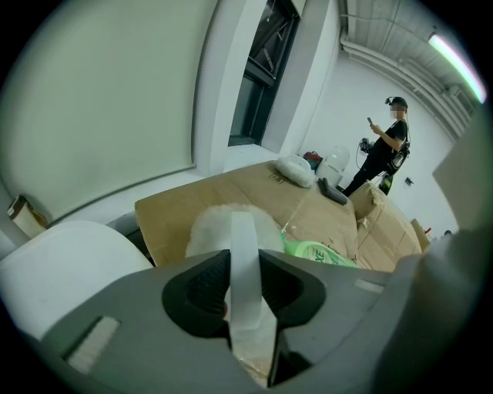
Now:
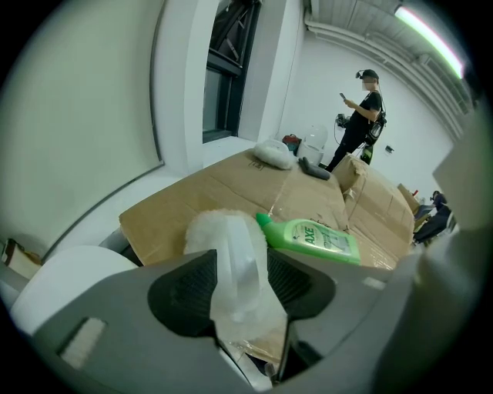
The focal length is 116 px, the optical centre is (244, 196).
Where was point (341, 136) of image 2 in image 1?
[363, 161]
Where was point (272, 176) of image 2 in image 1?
[290, 192]
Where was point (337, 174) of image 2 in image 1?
[354, 200]
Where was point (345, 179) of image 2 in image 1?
[361, 207]
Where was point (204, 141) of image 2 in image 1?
[229, 145]
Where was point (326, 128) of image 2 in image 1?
[349, 150]
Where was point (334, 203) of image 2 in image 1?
[347, 230]
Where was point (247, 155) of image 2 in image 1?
[269, 166]
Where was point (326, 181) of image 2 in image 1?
[342, 206]
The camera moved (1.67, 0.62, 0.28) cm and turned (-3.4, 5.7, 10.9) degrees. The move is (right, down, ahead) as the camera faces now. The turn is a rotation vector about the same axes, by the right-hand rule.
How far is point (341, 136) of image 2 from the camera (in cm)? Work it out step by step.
Match in image 1: (363, 161)
Lens distortion: too large to triangulate
Depth by eye ≈ 160.7 cm
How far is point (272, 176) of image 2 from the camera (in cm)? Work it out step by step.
Match in image 1: (290, 192)
Lens distortion: small
Corrected for the turn = (290, 192) rotated by (3.4, -5.7, -10.9) degrees = (275, 178)
Shift in x = 275 − 272 = 3 px, too small to triangulate
Depth by eye ≈ 39.6 cm
